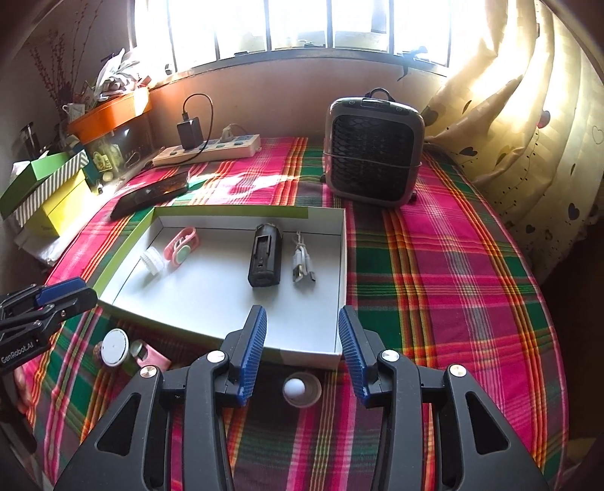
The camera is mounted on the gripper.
Q: I need to know which is nearer the camera, point (438, 274) or point (272, 397). Answer in JSON.
A: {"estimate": "point (272, 397)"}
Q: How far is point (379, 226) from me, looking through this camera? Use centimeters. Answer in JSON.
A: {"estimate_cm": 26.2}
Q: From the camera, how far is point (454, 171)? Use centimeters. Answer in JSON.
A: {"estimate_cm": 38.7}
Q: How much is the distance from point (272, 397) to point (438, 274)? Use centimeters. Answer in JSON.
A: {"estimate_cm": 19.4}
Q: Point (209, 274) — depth? Use centimeters. Answer in JSON.
A: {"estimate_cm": 22.1}
Q: Quick one: point (216, 284) nearer the lens than point (233, 245)? Answer in JSON.
A: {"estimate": true}
